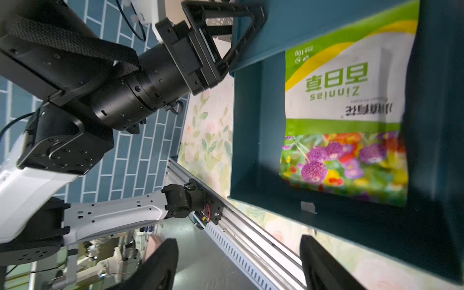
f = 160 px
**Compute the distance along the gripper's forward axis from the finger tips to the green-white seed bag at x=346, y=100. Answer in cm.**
10.7 cm

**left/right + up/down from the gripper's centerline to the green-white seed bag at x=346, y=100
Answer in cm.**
right by 11.3 cm; up by 5.6 cm

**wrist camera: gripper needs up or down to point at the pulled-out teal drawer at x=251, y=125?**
up

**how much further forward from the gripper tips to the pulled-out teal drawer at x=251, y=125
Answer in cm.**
16.0 cm

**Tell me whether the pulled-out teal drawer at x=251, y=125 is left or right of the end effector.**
right

